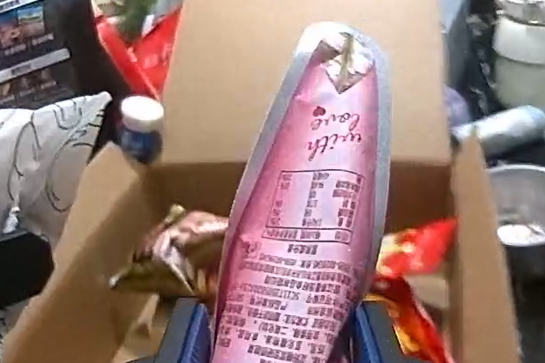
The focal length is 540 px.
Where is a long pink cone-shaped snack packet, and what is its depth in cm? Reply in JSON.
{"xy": [309, 208], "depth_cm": 13.0}
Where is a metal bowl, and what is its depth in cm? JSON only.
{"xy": [539, 203], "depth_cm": 40.4}
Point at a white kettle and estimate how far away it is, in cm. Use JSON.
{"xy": [539, 45], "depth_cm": 52.5}
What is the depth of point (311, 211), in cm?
12.9
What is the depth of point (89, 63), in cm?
42.4
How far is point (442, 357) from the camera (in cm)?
27.1
